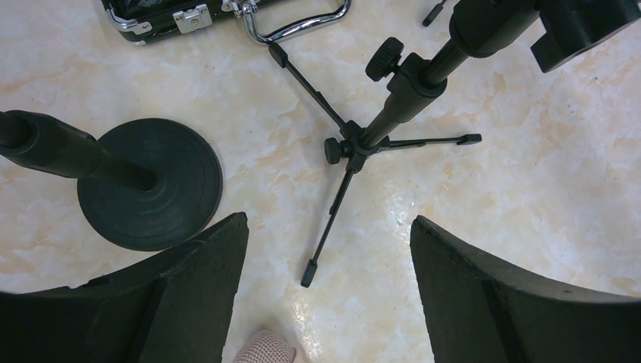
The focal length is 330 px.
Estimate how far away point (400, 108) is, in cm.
16.8
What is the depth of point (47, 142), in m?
0.132
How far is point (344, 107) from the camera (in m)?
0.307
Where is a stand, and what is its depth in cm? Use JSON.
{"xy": [147, 173], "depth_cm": 24.5}
